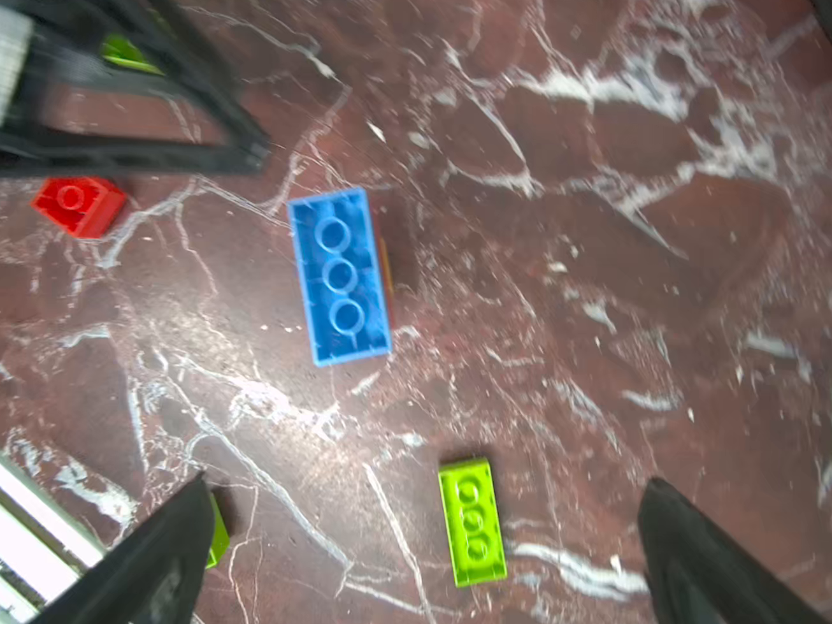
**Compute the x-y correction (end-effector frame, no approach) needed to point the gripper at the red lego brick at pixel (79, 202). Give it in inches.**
Left 8.0 inches; up 0.1 inches

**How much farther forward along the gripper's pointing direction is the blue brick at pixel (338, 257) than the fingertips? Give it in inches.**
3.8 inches

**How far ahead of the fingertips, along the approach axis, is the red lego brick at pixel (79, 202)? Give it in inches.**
6.8 inches

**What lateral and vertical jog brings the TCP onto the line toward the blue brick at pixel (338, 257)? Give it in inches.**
Left 1.5 inches; up 0.3 inches

